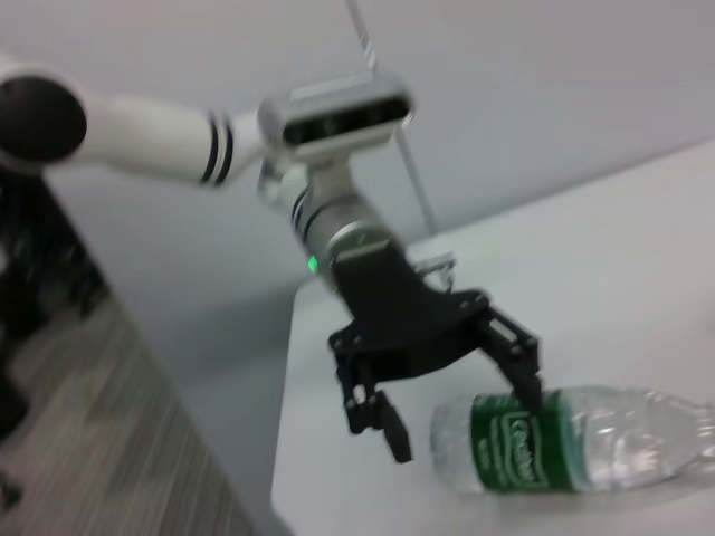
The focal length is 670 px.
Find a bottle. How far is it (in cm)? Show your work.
Location: (559, 450)
Edges: (570, 388), (573, 492)
Apparent size = √((573 − 570)² + (492 − 388)²) = 104 px
True size ≈ 5.8 cm
Depth = focal length × true size ÷ apparent size = 670 × 5.8 ÷ 104 = 37.4 cm
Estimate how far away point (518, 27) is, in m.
0.770
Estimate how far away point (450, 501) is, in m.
0.435
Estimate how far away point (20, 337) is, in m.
3.276
